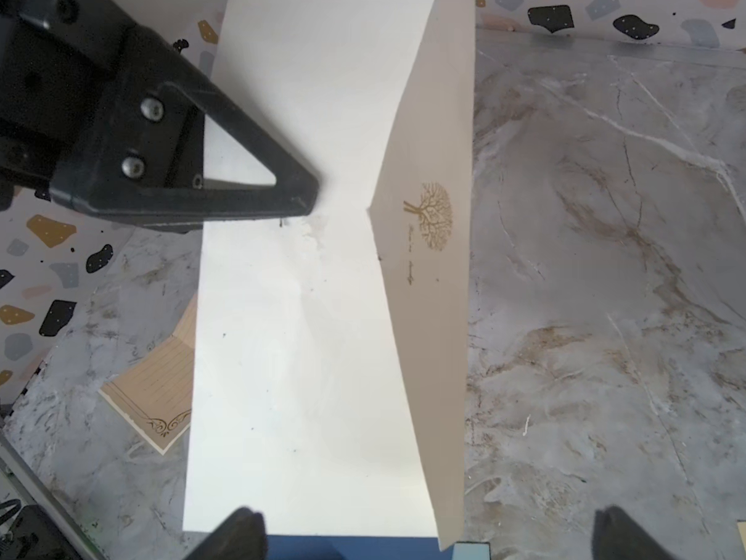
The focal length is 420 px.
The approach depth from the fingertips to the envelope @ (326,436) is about 2.4 inches.
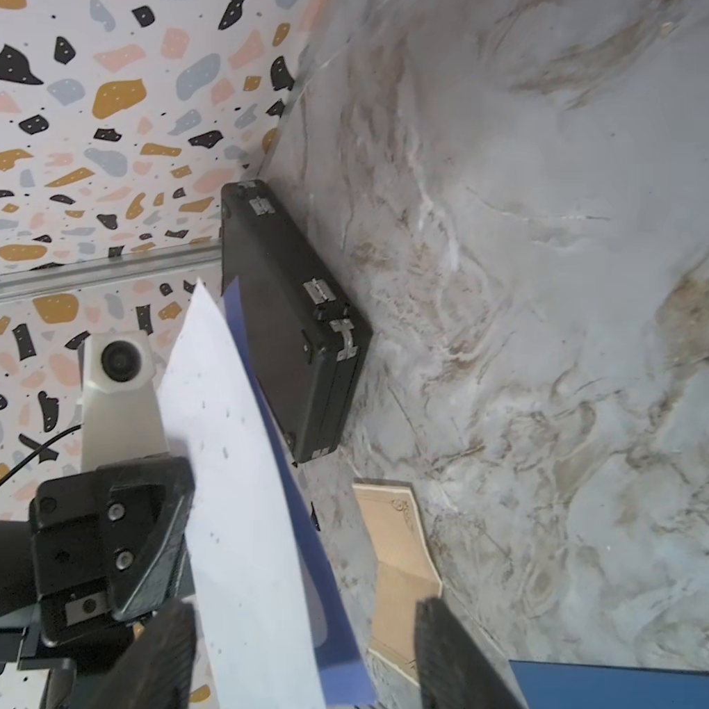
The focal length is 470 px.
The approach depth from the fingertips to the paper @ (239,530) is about 2.0 inches.
